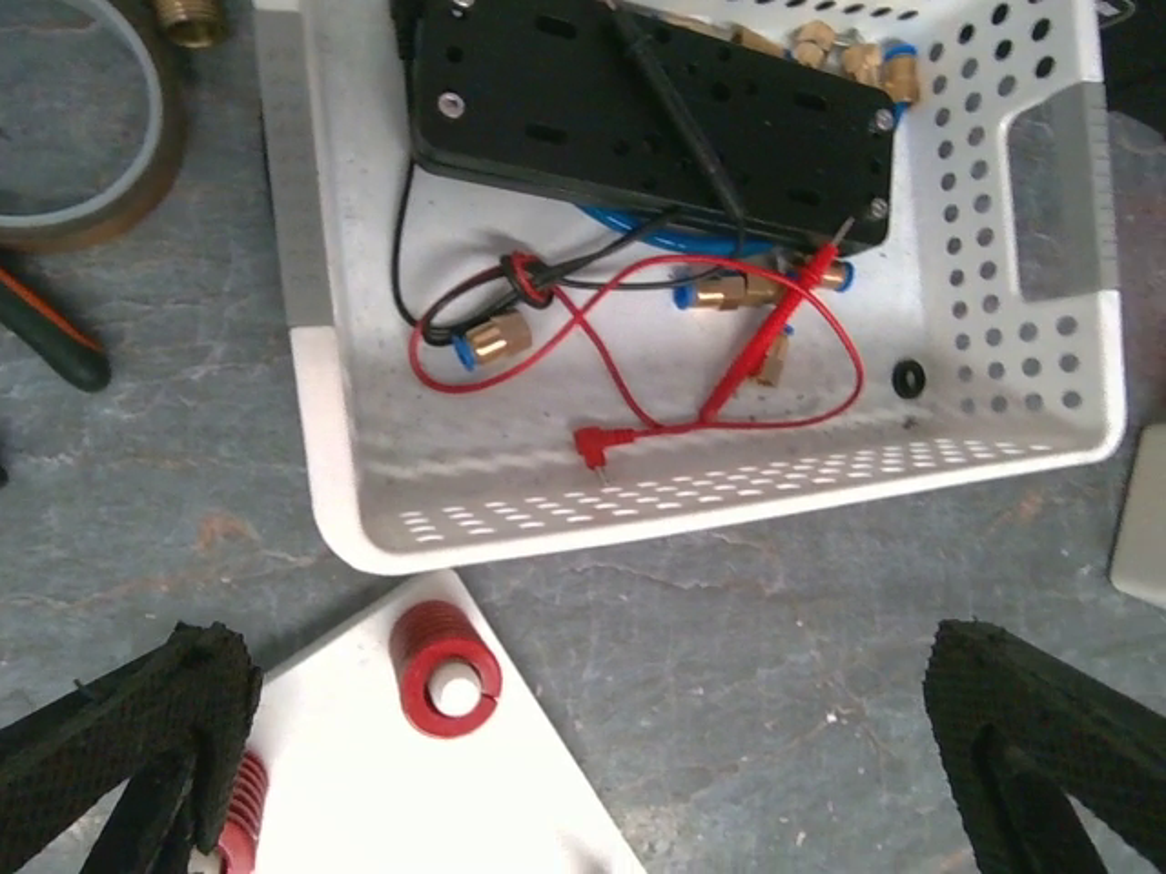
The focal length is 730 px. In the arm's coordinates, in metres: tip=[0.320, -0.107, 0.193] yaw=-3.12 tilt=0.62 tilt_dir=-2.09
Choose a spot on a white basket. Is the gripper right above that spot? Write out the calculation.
White basket: at (427, 481)
Where the gripper would land: (445, 592)
Error right in the picture ≈ -0.007 m
Error up in the picture ≈ 0.040 m
Picture right, in the arm's axes = (cos(yaw), sin(yaw)) = (cos(-3.12), sin(-3.12)) = (-1.000, -0.022)
Picture up, in the arm's axes = (-sin(yaw), cos(yaw)) = (0.022, -1.000)
Move = error right * picture right + error up * picture up = -0.007 * (-1.000, -0.022) + 0.040 * (0.022, -1.000) = (0.008, -0.040) m
Goal = tip + move = (0.320, -0.107) + (0.008, -0.040) = (0.328, -0.147) m
Length of the move = sqrt(0.008^2 + (-0.040)^2) = 0.041 m
Lined up (within 0.02 m)? 0.041 >= 0.02, so no
